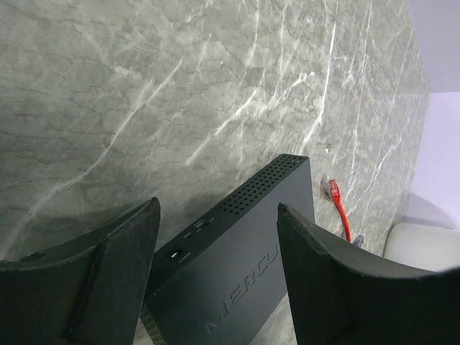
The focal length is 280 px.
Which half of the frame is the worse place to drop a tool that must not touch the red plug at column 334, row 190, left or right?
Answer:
Right
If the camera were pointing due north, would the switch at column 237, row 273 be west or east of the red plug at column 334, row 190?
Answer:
West
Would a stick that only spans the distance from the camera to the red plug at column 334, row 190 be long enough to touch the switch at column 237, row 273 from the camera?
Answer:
Yes
